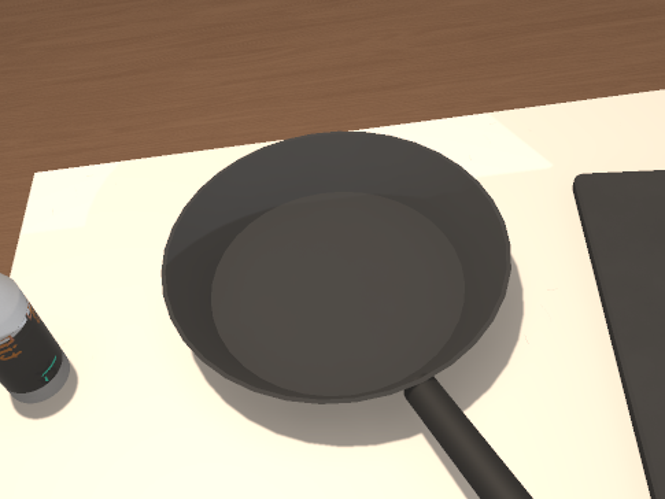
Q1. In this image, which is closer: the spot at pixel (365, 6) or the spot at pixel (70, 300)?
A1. The closer one is the spot at pixel (70, 300).

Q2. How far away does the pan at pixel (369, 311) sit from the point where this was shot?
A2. Approximately 0.514 m.

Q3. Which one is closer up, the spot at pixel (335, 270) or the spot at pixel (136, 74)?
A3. It's the spot at pixel (335, 270).

